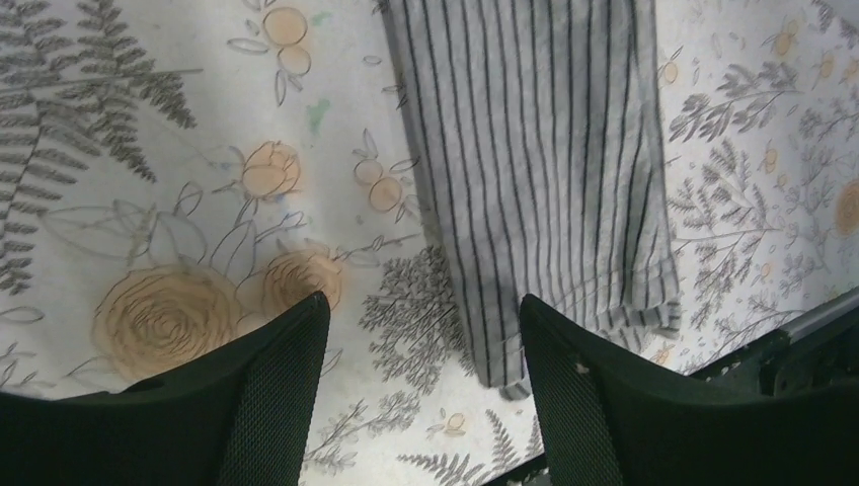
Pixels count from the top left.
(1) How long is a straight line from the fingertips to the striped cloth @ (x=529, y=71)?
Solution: 3.7 inches
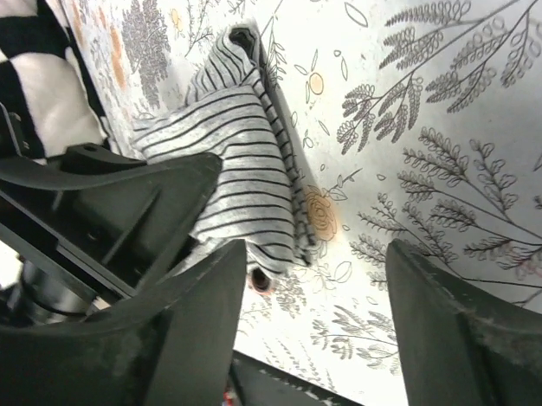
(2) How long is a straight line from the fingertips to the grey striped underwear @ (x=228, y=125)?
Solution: 3.0 inches
